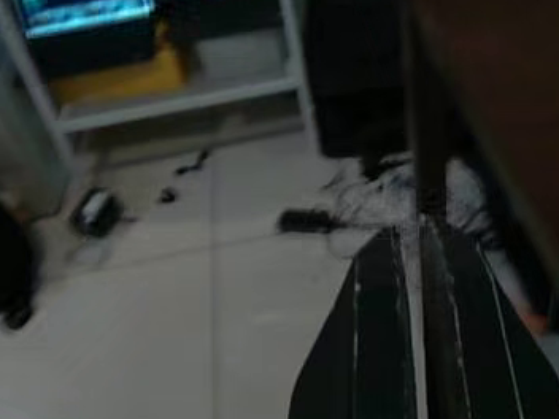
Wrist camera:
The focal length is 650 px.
* **pixel x=137, y=7 camera depth:** 1.37 meters
* **pixel x=118, y=210 camera depth:** 1.36 meters
* **pixel x=281, y=242 camera depth:** 1.24 meters
* **pixel x=358, y=286 camera depth:** 0.09 meters
* **pixel x=145, y=23 camera depth:** 1.34 meters
